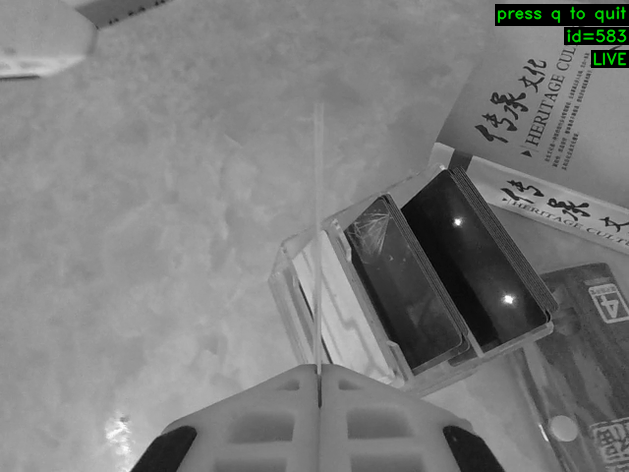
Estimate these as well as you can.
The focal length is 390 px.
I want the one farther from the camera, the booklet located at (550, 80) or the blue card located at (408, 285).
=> The booklet sits farther back.
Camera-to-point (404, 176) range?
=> Maybe 0.288 m.
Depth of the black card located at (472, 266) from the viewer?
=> Roughly 0.190 m from the viewpoint.
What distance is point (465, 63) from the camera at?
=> 0.330 m or so.
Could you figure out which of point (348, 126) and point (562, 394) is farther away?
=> Point (348, 126), by depth.
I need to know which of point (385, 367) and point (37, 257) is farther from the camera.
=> Point (37, 257), it's more distant.
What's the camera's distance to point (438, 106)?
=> Roughly 0.313 m from the viewpoint.
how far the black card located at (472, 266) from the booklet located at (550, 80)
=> Straight line: 0.165 m.
